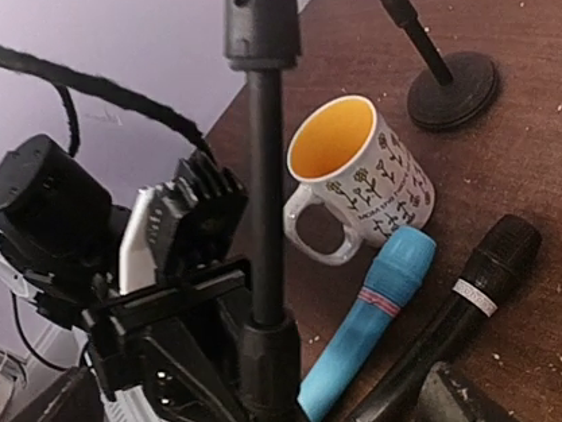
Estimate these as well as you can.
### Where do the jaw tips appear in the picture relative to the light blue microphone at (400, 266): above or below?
Below.

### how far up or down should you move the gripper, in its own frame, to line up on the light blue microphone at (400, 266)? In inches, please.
Down 5.2 inches.

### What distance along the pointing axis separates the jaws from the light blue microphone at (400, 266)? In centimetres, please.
About 21.0 centimetres.

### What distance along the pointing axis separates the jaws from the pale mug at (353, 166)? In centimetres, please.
About 23.6 centimetres.

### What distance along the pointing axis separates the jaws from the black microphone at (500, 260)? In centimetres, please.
About 16.1 centimetres.

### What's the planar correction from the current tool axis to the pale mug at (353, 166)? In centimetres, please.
Right 7.3 centimetres, then down 5.8 centimetres.

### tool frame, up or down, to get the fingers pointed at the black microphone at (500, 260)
Down.

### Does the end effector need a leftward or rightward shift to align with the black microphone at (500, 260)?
Right.

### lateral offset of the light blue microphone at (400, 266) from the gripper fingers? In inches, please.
Right 4.5 inches.

